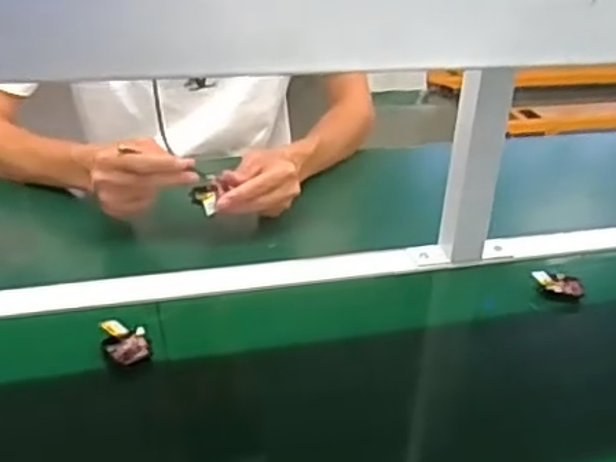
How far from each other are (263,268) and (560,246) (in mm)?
329

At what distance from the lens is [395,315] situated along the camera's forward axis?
0.943 m

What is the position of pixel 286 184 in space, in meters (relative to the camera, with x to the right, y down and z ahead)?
(-0.023, -0.051, 0.896)

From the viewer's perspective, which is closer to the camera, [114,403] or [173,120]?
[114,403]

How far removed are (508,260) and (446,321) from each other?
0.103 m

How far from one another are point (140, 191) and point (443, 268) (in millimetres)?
340

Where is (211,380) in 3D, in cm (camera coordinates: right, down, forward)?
(-13.4, 20.7, 110.7)

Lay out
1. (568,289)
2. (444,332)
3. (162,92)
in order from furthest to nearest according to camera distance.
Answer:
1. (162,92)
2. (444,332)
3. (568,289)

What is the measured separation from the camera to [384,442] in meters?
1.005

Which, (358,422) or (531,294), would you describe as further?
(358,422)

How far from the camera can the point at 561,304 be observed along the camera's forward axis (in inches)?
32.81

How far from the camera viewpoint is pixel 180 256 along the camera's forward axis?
3.090 ft

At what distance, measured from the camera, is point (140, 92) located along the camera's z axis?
1.068 meters

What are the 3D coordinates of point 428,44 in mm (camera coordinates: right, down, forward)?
(48, -74, 316)

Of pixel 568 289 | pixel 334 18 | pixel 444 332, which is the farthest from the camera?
pixel 444 332

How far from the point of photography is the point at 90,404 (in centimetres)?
84.5

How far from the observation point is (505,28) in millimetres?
317

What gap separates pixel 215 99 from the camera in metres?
1.090

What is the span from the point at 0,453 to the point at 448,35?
2.044 feet

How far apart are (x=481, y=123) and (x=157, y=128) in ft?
1.540

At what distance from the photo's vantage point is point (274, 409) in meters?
1.054

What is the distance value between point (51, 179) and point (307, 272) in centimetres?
32.4
